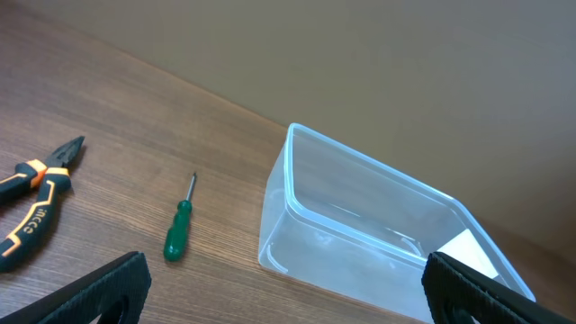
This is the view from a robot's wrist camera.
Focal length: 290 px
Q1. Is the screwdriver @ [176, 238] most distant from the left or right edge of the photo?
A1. right

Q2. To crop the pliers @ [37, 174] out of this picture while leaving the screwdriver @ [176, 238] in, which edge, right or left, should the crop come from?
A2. left

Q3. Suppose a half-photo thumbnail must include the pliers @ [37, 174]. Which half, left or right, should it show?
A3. left

